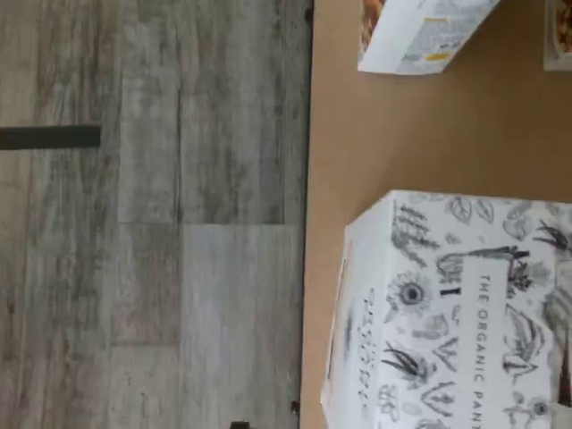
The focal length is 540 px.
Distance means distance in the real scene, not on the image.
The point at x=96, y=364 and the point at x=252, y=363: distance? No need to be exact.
12 cm
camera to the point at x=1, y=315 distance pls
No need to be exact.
43 cm
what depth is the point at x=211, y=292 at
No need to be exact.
43 cm
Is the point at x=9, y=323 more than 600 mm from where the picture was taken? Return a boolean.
False
